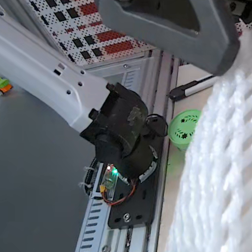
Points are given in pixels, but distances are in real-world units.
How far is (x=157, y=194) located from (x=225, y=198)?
1.463 ft

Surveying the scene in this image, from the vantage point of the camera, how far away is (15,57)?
440 mm

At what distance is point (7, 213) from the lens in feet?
2.173

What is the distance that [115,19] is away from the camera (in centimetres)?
16.1

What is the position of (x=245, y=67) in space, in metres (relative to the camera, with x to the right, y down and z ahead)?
(0.042, -0.019, 0.110)

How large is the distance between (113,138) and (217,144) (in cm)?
36.8

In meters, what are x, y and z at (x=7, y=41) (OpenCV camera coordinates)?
(-0.130, -0.093, 0.436)

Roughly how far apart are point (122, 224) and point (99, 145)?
123mm

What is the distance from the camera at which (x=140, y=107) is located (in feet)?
1.628

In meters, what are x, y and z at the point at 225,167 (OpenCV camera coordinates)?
(0.030, 0.012, 0.096)

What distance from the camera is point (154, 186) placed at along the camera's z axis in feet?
1.748

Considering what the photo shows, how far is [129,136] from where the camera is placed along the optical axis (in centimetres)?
47.5

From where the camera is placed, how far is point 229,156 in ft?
0.318

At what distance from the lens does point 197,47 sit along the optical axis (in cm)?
12.4

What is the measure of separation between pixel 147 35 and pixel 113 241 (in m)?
0.418

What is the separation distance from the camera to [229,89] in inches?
4.34

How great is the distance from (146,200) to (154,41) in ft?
1.324
